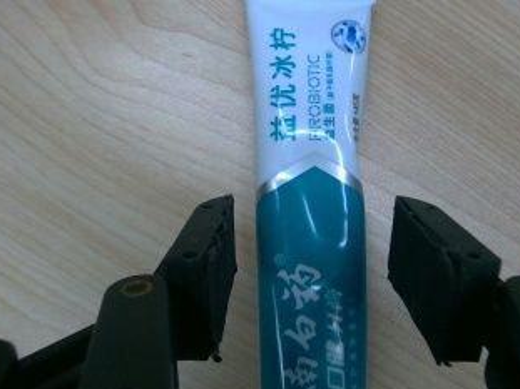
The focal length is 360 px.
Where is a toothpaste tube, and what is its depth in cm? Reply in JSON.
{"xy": [308, 32], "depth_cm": 11.7}
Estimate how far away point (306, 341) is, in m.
0.105
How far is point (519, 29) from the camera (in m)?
0.133
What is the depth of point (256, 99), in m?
0.116
